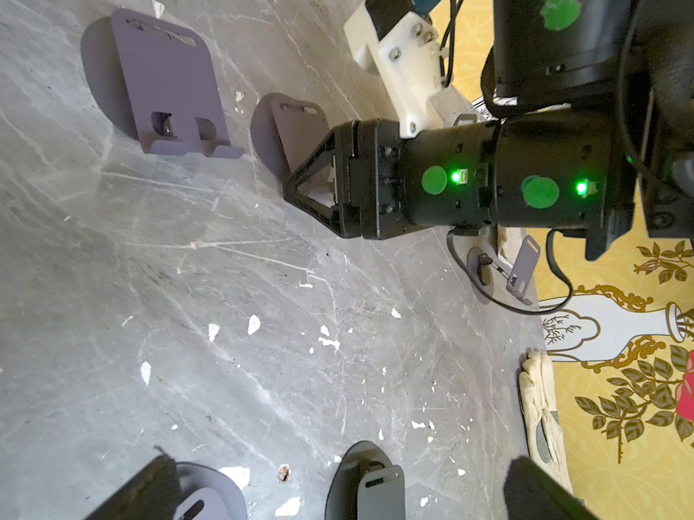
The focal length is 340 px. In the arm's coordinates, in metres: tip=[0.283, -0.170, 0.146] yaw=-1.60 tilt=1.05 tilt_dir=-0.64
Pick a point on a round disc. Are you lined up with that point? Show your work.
Round disc: at (362, 453)
Where the gripper would land, going straight down: (163, 441)
Offset right in the picture ≈ 0.161 m
Offset up in the picture ≈ -0.019 m
Picture right, in the arm's axes = (cos(yaw), sin(yaw)) = (cos(-1.60), sin(-1.60)) = (-0.029, -1.000)
Picture up, in the arm's axes = (-sin(yaw), cos(yaw)) = (1.000, -0.029)
Move = offset right × picture right + offset up × picture up = 0.161 × (-0.029, -1.000) + (-0.019) × (1.000, -0.029) = (-0.024, -0.160) m
Target = tip + move = (0.283, -0.170) + (-0.024, -0.160) = (0.259, -0.330) m
Length of the move = √((-0.024)² + (-0.160)²) = 0.162 m
Lined up (within 0.02 m)? 0.162 ≥ 0.02, so no
